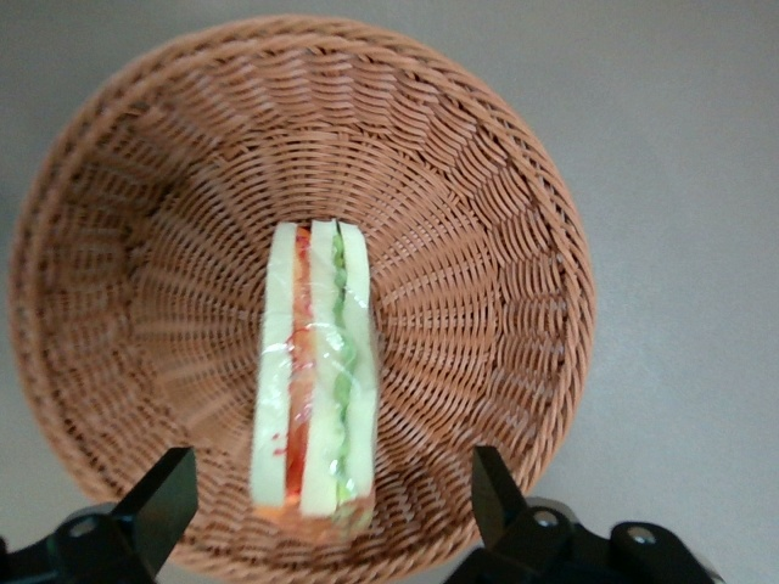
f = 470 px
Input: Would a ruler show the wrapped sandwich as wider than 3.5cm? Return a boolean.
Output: True
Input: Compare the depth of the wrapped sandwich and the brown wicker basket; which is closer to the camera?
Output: That would be the wrapped sandwich.
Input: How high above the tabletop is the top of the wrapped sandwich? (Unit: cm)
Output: It reaches 13.0cm.
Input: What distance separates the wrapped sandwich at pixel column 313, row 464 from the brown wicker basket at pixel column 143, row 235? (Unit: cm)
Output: roughly 18.0cm
